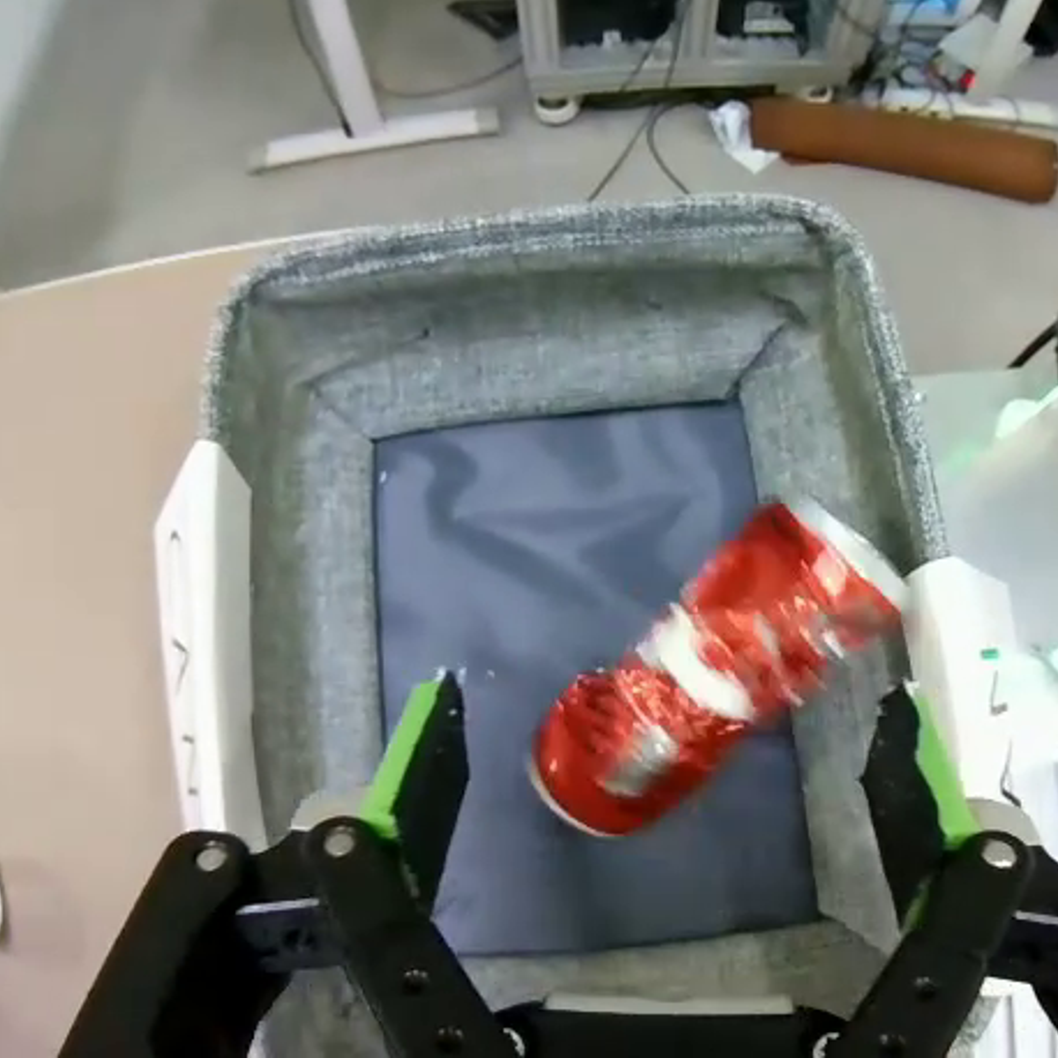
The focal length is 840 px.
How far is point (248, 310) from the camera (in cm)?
26.3
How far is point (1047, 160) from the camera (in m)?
1.360
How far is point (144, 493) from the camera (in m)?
0.346
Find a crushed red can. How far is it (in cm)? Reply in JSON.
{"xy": [798, 590], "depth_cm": 23.8}
